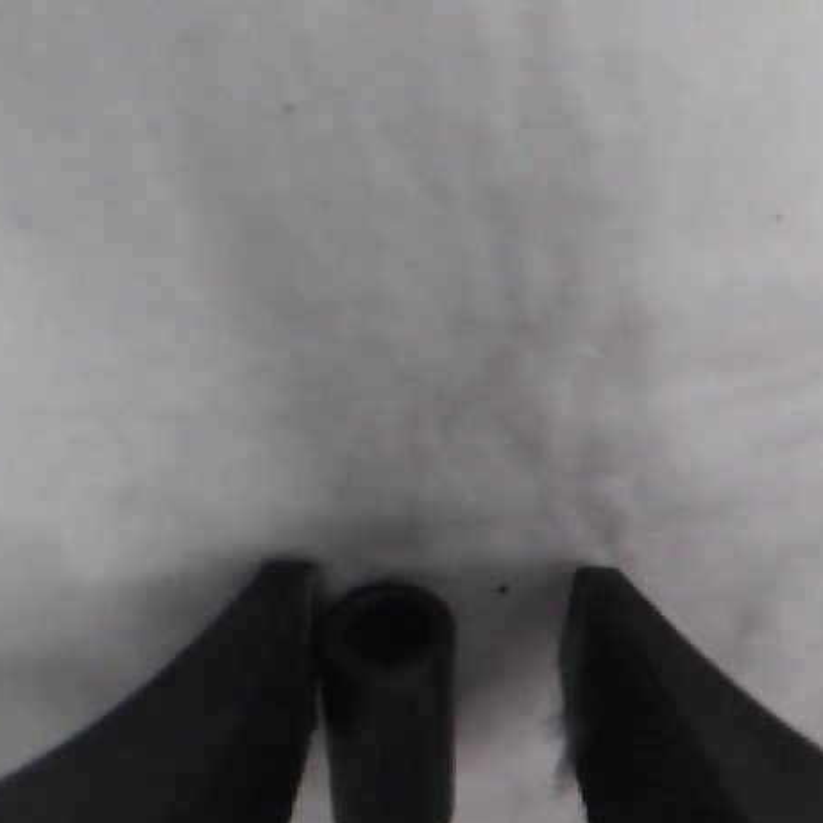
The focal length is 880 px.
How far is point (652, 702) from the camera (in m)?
0.08
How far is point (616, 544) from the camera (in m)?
0.13
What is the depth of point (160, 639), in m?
0.12
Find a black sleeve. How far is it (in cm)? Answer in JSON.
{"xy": [390, 714], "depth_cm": 10.9}
